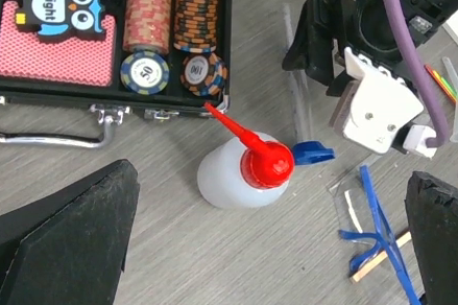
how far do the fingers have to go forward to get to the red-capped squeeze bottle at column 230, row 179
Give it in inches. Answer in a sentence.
The fingertips would come level with the red-capped squeeze bottle at column 230, row 179 after a forward move of 4.0 inches.

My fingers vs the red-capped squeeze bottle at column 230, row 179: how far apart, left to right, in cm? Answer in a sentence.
Seen from the wrist camera, the red-capped squeeze bottle at column 230, row 179 is offset from the fingertips by 3.4 centimeters left.

